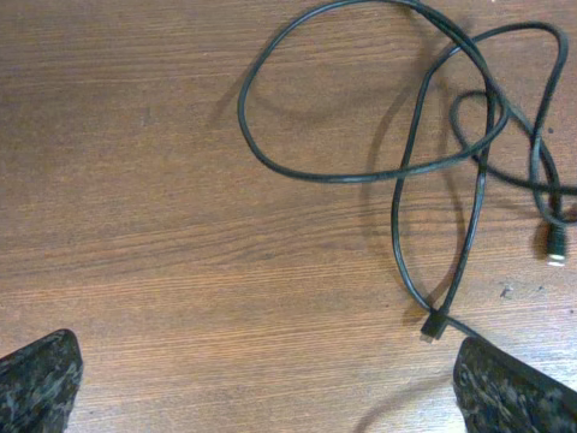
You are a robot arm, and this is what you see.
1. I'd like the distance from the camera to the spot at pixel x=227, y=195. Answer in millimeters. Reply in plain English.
I'd say 337 mm.
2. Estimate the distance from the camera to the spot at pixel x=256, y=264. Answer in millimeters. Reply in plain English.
329 mm, roughly.
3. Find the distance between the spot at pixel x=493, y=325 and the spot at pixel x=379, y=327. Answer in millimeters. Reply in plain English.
About 97 mm.
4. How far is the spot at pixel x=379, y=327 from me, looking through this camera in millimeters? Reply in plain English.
That's 326 mm.
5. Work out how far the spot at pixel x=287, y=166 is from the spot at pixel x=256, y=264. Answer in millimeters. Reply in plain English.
approx 89 mm
